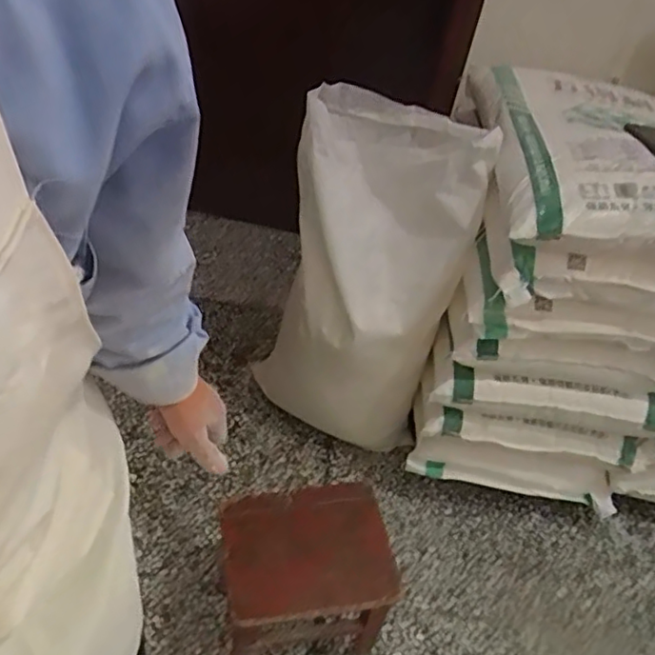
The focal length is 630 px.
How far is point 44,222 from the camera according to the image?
0.237 metres

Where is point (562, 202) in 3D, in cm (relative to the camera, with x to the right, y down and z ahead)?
(35.6, -19.0, 94.8)

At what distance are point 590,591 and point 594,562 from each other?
72mm

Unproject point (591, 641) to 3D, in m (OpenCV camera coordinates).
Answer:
(0.536, 0.637, 1.268)

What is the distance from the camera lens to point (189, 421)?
60.9cm

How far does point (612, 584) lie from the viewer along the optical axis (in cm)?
136.8

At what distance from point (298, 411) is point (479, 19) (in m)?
0.998

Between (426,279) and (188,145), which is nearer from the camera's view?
(188,145)

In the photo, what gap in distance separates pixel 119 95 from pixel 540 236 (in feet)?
2.694

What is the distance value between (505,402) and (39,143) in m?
1.122

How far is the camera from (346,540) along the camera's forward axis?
1.026 meters

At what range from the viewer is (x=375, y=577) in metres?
0.965

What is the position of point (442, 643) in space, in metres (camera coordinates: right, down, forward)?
(0.224, 0.616, 1.221)

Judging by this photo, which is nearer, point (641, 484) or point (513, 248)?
point (513, 248)

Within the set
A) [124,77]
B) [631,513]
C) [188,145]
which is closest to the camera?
[124,77]

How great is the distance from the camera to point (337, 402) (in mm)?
1315

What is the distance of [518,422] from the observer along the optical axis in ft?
4.124

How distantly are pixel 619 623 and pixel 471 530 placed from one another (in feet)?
1.116

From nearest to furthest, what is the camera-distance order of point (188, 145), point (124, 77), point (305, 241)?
1. point (124, 77)
2. point (188, 145)
3. point (305, 241)

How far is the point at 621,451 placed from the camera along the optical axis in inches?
50.58

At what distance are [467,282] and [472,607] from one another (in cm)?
67.4

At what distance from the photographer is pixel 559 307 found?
41.57 inches

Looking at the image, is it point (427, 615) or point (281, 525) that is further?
point (427, 615)
